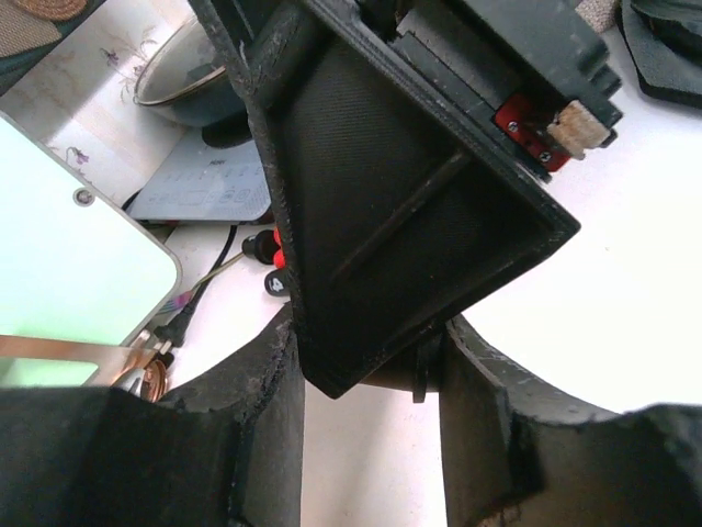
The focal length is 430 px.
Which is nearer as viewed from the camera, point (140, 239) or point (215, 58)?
point (140, 239)

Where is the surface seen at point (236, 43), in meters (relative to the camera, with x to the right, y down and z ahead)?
(-0.023, -0.045, 0.086)

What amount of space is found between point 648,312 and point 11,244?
19.74 inches

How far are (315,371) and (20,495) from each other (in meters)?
0.10

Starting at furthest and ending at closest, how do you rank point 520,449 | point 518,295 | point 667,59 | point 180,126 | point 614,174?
1. point 180,126
2. point 667,59
3. point 614,174
4. point 518,295
5. point 520,449

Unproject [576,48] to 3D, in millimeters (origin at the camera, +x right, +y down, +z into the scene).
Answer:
(41, -40, 78)

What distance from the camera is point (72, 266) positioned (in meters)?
0.40

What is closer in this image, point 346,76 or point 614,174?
point 346,76

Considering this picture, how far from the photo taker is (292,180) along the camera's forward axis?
10.2 cm

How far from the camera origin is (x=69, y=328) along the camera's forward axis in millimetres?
395

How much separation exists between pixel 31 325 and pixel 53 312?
0.068ft

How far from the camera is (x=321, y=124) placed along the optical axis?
93 millimetres

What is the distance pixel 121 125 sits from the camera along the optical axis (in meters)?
0.59

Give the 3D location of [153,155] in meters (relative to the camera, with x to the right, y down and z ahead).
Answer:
(-0.291, -0.161, 0.625)

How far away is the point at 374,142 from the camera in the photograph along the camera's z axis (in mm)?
91

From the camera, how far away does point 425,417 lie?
0.930 feet

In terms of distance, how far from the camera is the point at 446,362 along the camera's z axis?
12.5cm

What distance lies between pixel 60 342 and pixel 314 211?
1.226 feet

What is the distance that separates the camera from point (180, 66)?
60.1 centimetres

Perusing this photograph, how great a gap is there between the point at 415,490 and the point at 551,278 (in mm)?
168

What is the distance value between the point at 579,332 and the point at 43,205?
0.45m

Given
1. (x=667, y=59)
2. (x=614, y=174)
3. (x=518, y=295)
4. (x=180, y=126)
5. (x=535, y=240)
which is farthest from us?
(x=180, y=126)

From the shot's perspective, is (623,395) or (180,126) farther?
(180,126)
